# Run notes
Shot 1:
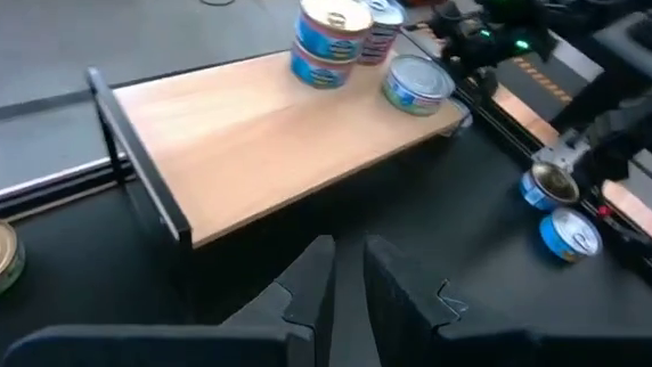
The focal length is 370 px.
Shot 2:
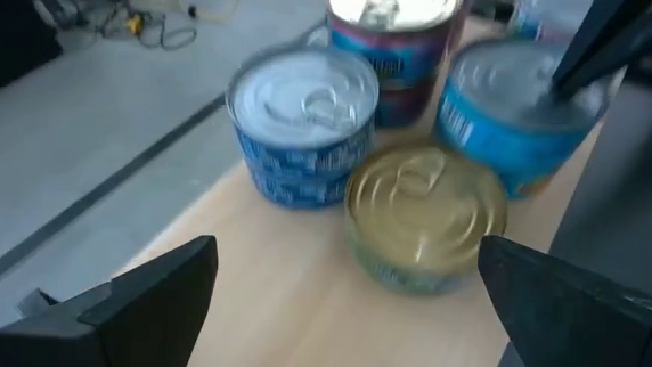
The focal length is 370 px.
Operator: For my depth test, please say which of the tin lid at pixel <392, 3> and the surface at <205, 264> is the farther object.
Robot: The tin lid at pixel <392, 3>.
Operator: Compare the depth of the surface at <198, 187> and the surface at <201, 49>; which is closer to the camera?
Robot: The surface at <198, 187>.
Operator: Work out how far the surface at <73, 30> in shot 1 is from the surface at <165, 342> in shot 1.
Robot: 2269 millimetres.
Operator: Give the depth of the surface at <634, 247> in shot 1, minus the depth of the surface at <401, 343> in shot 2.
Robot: 435 millimetres.
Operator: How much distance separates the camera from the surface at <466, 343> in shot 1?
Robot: 50 millimetres.
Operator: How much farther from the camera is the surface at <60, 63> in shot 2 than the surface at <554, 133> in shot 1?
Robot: 1171 millimetres.
